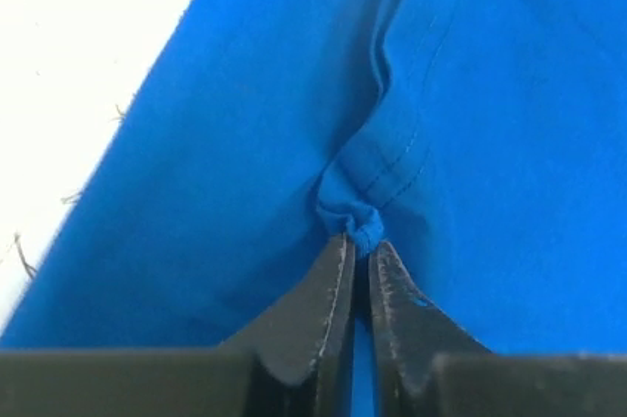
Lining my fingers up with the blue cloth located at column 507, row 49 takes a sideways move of 4.4 cm to the right.
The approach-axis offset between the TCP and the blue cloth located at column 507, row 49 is 6.2 cm.
